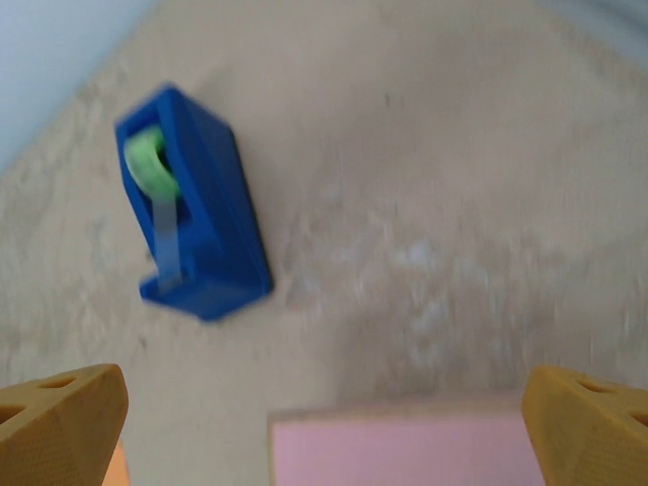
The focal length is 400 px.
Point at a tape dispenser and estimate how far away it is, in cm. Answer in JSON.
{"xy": [193, 208], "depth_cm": 24.7}
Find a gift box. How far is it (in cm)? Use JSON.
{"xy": [405, 446], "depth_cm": 14.7}
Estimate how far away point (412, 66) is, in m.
0.27
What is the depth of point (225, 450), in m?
0.26
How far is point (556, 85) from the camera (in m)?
0.22
